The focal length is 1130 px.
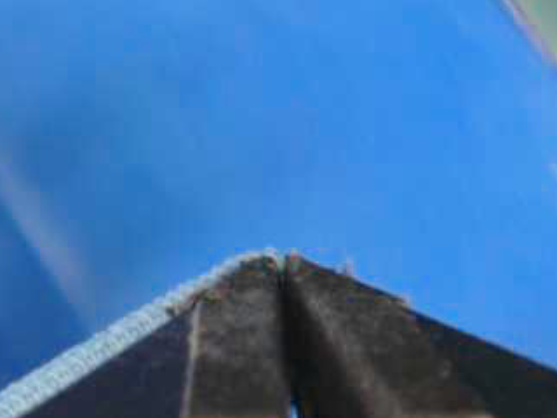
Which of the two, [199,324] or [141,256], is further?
[141,256]

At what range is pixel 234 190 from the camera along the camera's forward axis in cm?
31.6

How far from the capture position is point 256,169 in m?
0.320

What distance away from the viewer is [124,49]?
1.047 feet

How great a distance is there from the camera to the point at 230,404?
92 millimetres

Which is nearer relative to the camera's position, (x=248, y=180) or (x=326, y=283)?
(x=326, y=283)

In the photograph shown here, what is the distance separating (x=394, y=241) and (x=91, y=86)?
9.6cm

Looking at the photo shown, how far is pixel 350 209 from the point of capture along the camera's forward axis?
1.059 ft

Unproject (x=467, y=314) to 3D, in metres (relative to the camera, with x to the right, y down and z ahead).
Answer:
(0.053, 0.030, 0.322)

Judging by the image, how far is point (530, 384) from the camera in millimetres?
99

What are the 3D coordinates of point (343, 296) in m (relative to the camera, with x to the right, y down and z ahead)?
(0.007, 0.010, 0.126)

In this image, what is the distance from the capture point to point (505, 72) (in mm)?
345

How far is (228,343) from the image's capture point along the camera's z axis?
0.353 ft

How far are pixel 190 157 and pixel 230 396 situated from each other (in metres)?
0.225

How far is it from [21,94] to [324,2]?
0.308 feet

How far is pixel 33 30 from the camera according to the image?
314 millimetres

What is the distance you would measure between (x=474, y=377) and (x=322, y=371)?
2.9 centimetres

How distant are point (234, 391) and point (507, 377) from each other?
2.4 centimetres

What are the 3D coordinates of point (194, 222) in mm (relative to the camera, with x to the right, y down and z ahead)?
(-23, 4, 311)

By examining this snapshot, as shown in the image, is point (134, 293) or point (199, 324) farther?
point (134, 293)
